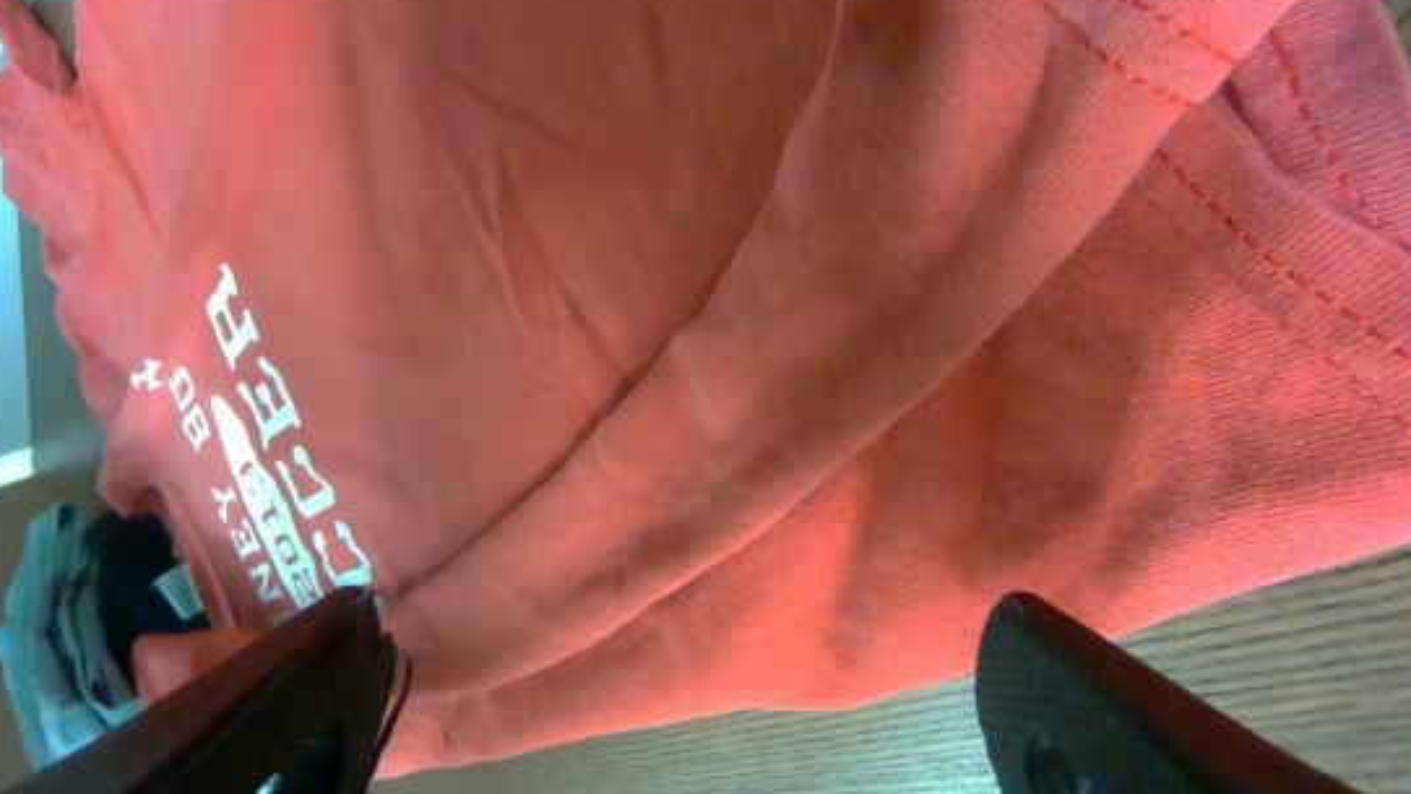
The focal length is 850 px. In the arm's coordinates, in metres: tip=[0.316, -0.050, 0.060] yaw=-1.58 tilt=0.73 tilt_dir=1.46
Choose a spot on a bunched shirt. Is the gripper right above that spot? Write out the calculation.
Bunched shirt: at (508, 196)
Where the gripper would land: (956, 419)
Gap right in the image ~ -0.119 m
Gap up in the image ~ 0.021 m
Image right, in the arm's axes = (cos(yaw), sin(yaw)) = (cos(-1.58), sin(-1.58)) = (-0.009, -1.000)
Image up, in the arm's axes = (-sin(yaw), cos(yaw)) = (1.000, -0.009)
Move = gap right * image right + gap up * image up = -0.119 * (-0.009, -1.000) + 0.021 * (1.000, -0.009) = (0.022, 0.119) m
New position = tip + move = (0.316, -0.050) + (0.022, 0.119) = (0.338, 0.069) m
Distance to move = sqrt(0.022**2 + 0.119**2) = 0.121 m
Lined up (within 0.02 m)? 0.121 >= 0.02, so no
